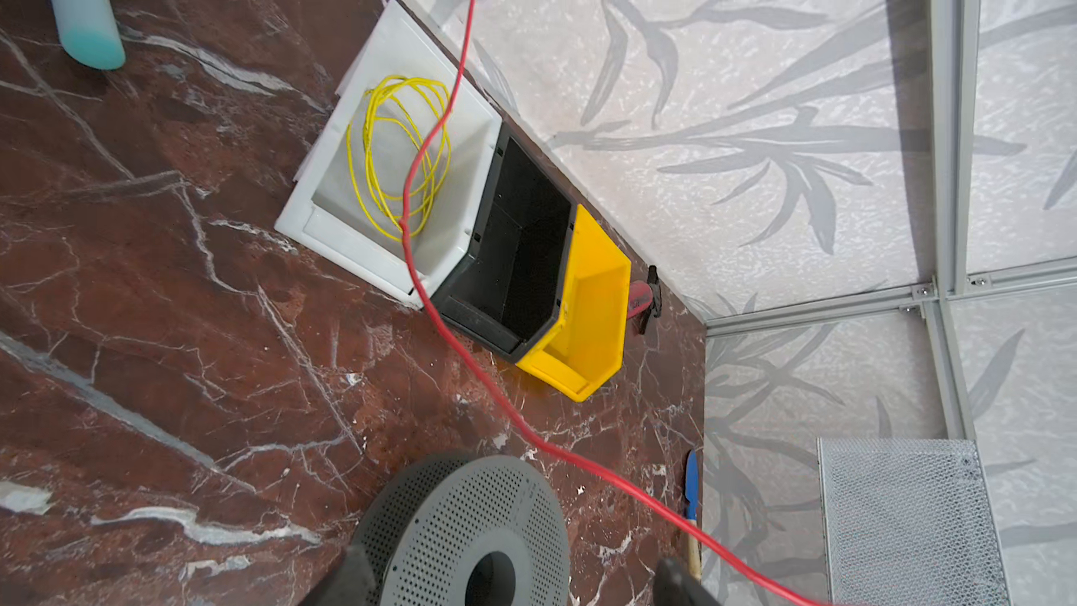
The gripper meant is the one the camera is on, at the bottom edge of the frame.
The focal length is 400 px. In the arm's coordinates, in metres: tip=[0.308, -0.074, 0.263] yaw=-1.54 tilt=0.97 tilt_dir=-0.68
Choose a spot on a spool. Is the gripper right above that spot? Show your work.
Spool: at (461, 532)
Going straight down, the gripper lands at: (248, 492)
Error right in the picture ≈ 0.132 m
Error up in the picture ≈ -0.033 m
Picture right, in the arm's axes = (cos(yaw), sin(yaw)) = (cos(-1.54), sin(-1.54)) = (0.031, -1.000)
Picture up, in the arm's axes = (-sin(yaw), cos(yaw)) = (1.000, 0.031)
Move = error right * picture right + error up * picture up = 0.132 * (0.031, -1.000) + (-0.033) * (1.000, 0.031) = (-0.029, -0.133) m
Target = tip + move = (0.308, -0.074) + (-0.029, -0.133) = (0.279, -0.207) m
Distance to move = sqrt((-0.029)^2 + (-0.133)^2) = 0.136 m
Lined up (within 0.02 m)? 0.136 >= 0.02, so no
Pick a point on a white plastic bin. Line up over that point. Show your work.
White plastic bin: at (324, 219)
Going straight down, the gripper lands at: (248, 492)
Error right in the picture ≈ 0.016 m
Error up in the picture ≈ 0.177 m
Picture right, in the arm's axes = (cos(yaw), sin(yaw)) = (cos(-1.54), sin(-1.54)) = (0.031, -1.000)
Picture up, in the arm's axes = (-sin(yaw), cos(yaw)) = (1.000, 0.031)
Move = error right * picture right + error up * picture up = 0.016 * (0.031, -1.000) + 0.177 * (1.000, 0.031) = (0.177, -0.011) m
Target = tip + move = (0.308, -0.074) + (0.177, -0.011) = (0.485, -0.085) m
Distance to move = sqrt(0.177^2 + (-0.011)^2) = 0.177 m
Lined up already (within 0.02 m)? 0.177 >= 0.02, so no
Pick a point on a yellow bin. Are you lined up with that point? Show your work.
Yellow bin: at (591, 355)
Going straight down, the gripper lands at: (248, 492)
Error right in the picture ≈ 0.349 m
Error up in the picture ≈ 0.130 m
Picture right, in the arm's axes = (cos(yaw), sin(yaw)) = (cos(-1.54), sin(-1.54)) = (0.031, -1.000)
Picture up, in the arm's axes = (-sin(yaw), cos(yaw)) = (1.000, 0.031)
Move = error right * picture right + error up * picture up = 0.349 * (0.031, -1.000) + 0.130 * (1.000, 0.031) = (0.141, -0.345) m
Target = tip + move = (0.308, -0.074) + (0.141, -0.345) = (0.449, -0.419) m
Distance to move = sqrt(0.141^2 + (-0.345)^2) = 0.373 m
Lined up (within 0.02 m)? 0.373 >= 0.02, so no
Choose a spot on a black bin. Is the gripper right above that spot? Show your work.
Black bin: at (497, 298)
Going straight down, the gripper lands at: (248, 492)
Error right in the picture ≈ 0.221 m
Error up in the picture ≈ 0.179 m
Picture right, in the arm's axes = (cos(yaw), sin(yaw)) = (cos(-1.54), sin(-1.54)) = (0.031, -1.000)
Picture up, in the arm's axes = (-sin(yaw), cos(yaw)) = (1.000, 0.031)
Move = error right * picture right + error up * picture up = 0.221 * (0.031, -1.000) + 0.179 * (1.000, 0.031) = (0.186, -0.215) m
Target = tip + move = (0.308, -0.074) + (0.186, -0.215) = (0.494, -0.289) m
Distance to move = sqrt(0.186^2 + (-0.215)^2) = 0.284 m
Lined up (within 0.02 m)? 0.284 >= 0.02, so no
